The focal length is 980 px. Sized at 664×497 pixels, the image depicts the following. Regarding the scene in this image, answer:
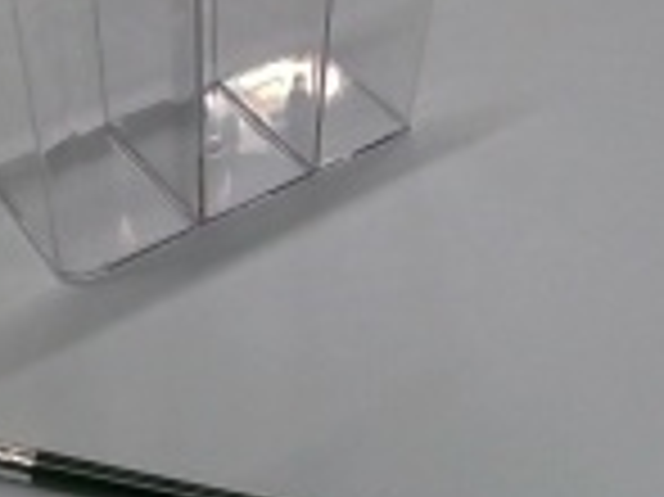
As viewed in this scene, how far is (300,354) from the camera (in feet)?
0.839

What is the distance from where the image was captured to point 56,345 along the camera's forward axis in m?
0.250

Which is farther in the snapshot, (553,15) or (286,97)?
(553,15)

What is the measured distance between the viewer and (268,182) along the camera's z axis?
0.291 meters

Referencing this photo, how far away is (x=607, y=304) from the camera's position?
27.6cm

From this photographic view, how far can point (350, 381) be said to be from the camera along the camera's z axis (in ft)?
0.824

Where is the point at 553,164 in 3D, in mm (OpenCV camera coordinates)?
(69, -27, 317)

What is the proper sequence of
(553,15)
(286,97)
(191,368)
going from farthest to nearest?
(553,15) > (286,97) > (191,368)

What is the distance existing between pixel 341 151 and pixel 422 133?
0.033 metres

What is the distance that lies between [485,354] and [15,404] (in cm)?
12.0

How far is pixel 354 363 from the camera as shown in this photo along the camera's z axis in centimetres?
25.5

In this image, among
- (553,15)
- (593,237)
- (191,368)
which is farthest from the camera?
(553,15)

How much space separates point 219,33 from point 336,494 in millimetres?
113

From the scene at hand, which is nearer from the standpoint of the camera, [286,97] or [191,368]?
[191,368]

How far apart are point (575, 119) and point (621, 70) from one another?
0.038 meters

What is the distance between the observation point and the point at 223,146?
267mm

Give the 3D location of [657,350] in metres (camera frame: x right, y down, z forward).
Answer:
(0.084, 0.026, 0.267)

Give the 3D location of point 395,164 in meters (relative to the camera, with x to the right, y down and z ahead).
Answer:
(0.019, -0.027, 0.311)

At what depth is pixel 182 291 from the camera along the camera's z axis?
26.7cm

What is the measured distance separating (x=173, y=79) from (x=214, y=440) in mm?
89

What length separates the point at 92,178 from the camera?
0.244 metres

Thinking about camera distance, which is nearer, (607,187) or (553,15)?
(607,187)

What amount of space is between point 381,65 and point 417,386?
97 millimetres
